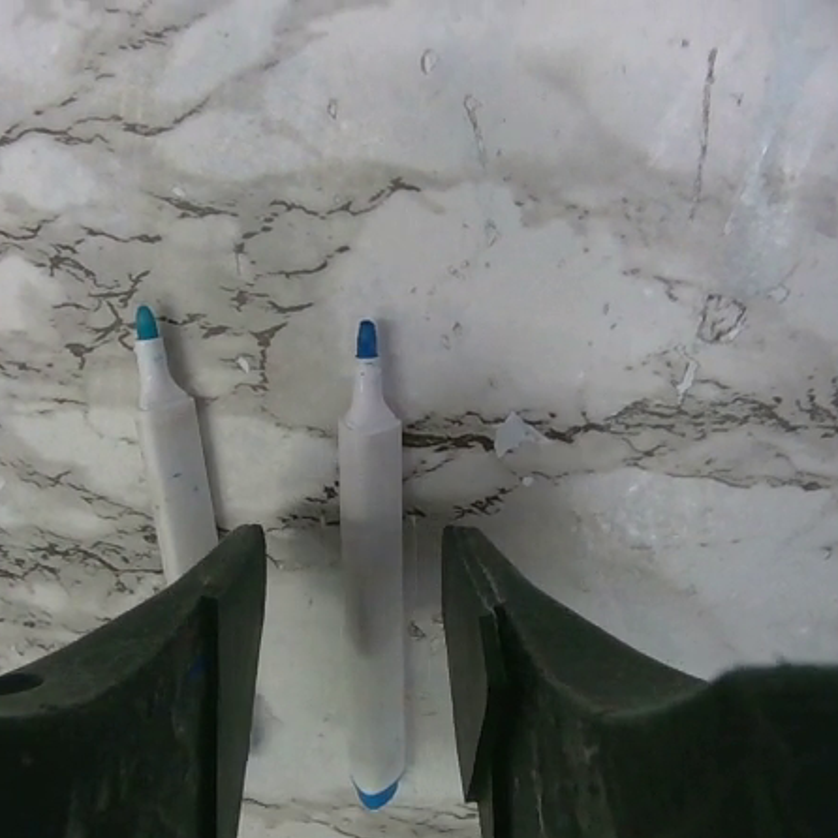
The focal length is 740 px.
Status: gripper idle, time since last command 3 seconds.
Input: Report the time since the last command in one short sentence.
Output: The last command was 3 seconds ago.
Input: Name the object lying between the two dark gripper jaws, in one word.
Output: Marker
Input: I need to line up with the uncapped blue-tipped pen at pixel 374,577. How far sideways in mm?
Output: right 4 mm
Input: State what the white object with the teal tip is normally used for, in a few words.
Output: Drawing or colouring
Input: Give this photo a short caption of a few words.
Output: Two uncapped markers on a marbled surface
